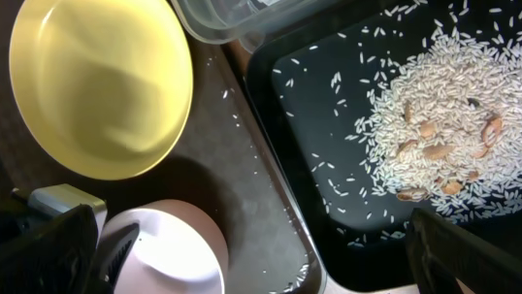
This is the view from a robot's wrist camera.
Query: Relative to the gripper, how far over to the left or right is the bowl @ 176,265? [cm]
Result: Roughly 6.8 cm left for the bowl @ 176,265.
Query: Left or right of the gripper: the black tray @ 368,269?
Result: Looks like right.
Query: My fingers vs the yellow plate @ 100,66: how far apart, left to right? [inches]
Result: Just about 5.3 in left.
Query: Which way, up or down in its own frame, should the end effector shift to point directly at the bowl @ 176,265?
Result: Move down.
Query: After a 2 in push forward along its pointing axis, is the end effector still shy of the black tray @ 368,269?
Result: yep
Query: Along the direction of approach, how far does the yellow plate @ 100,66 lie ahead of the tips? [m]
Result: Something like 0.206 m.
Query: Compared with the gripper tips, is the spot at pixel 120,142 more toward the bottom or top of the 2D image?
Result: The spot at pixel 120,142 is nearer the top of the 2D image than the gripper tips.
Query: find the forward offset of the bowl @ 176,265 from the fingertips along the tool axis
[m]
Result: 0.140 m along the approach axis.
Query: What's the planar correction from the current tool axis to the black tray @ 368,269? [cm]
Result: It's 9.5 cm right and 13.9 cm down.
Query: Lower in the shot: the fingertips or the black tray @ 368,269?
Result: In the shot, the black tray @ 368,269 appears lower than the fingertips.
